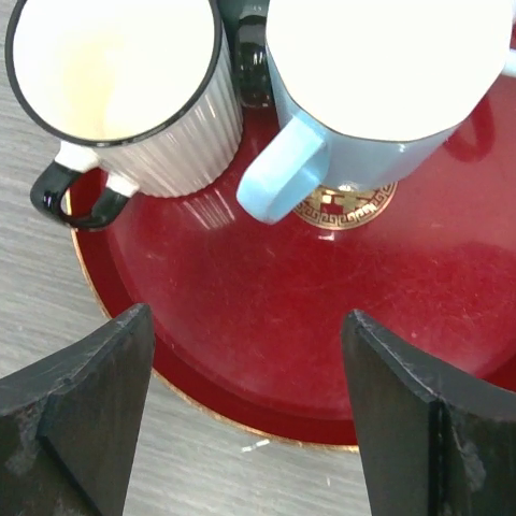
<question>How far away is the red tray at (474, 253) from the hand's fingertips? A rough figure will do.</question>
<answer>17 cm</answer>
